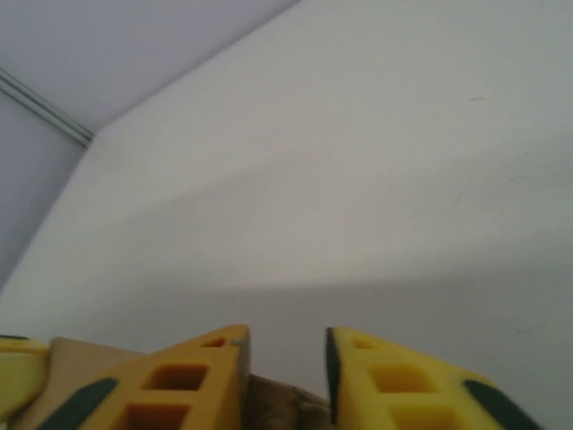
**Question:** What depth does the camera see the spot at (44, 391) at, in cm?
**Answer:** 15.1

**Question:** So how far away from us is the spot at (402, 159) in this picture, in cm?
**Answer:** 23.4

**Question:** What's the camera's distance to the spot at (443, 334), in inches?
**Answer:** 6.5

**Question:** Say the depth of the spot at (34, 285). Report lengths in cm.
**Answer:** 51.4

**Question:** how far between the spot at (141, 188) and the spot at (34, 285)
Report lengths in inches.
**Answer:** 9.2

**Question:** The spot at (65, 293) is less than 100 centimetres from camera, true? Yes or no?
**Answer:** yes

